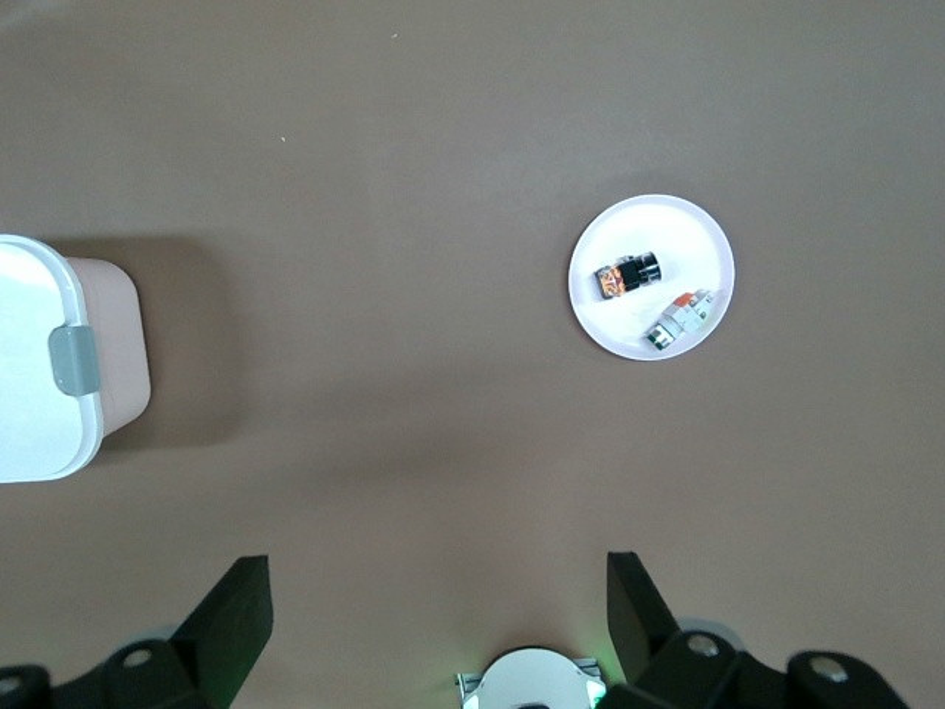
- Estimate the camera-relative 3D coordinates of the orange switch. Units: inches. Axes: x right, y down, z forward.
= (9.1, -1.7, 24.7)
